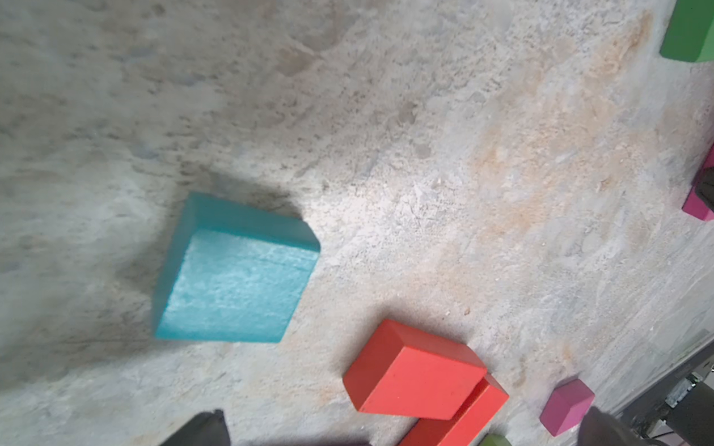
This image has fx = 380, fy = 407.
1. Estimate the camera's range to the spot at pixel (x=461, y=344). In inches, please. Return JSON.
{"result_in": 6.6}
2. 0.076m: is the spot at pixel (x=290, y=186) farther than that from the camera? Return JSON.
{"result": true}
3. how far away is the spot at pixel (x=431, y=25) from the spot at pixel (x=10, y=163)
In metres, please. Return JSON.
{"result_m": 0.093}
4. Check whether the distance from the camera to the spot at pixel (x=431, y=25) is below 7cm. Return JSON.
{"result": false}
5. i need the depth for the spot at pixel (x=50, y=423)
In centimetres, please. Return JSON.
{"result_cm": 10.7}
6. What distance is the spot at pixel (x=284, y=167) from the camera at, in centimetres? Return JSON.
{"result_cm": 9.9}
